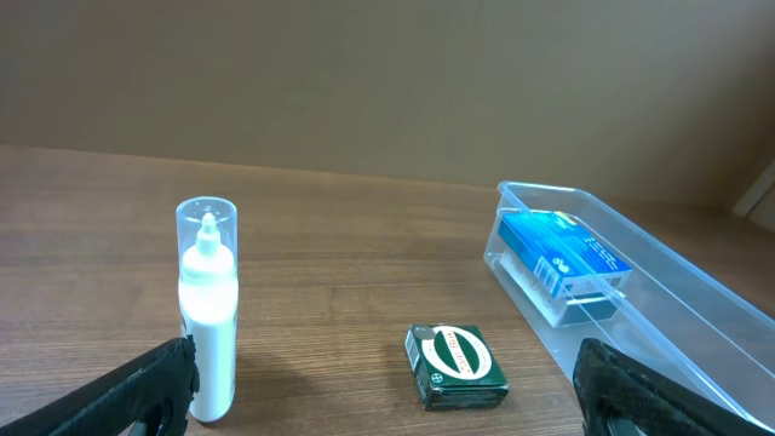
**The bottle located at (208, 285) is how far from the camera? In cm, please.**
The bottle located at (208, 285) sits about 20 cm away.

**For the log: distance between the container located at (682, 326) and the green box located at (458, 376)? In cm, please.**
About 24 cm, straight-line.

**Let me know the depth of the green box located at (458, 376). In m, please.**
Looks like 0.29 m.

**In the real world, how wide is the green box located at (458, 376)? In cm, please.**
Something like 7 cm.

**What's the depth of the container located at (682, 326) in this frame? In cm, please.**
About 37 cm.

